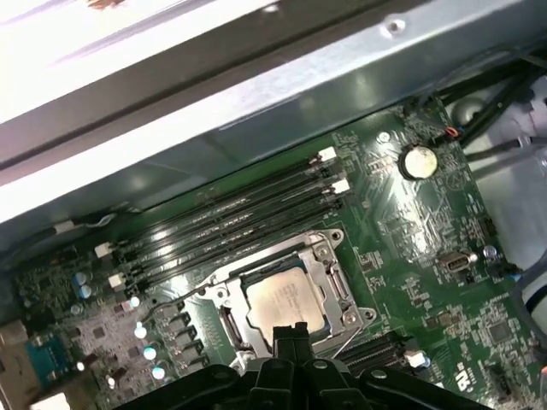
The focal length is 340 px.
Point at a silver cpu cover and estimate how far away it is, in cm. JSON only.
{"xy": [291, 282], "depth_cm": 21.1}
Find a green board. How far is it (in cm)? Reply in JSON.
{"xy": [399, 222], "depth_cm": 21.8}
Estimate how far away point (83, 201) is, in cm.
14.6
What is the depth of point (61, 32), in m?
0.237
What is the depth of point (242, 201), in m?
0.217
